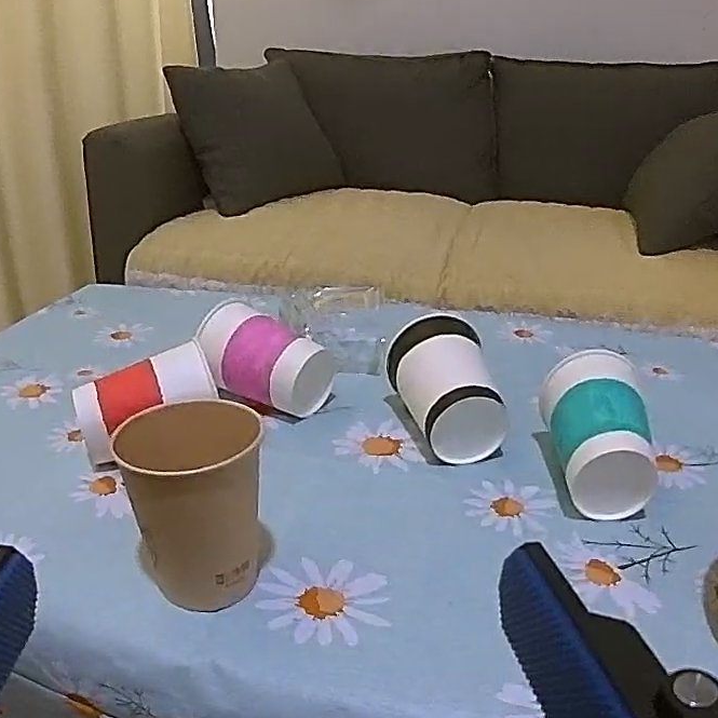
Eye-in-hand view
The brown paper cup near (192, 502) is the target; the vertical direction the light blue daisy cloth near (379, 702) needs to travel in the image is up.
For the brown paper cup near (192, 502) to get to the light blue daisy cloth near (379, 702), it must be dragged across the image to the right.
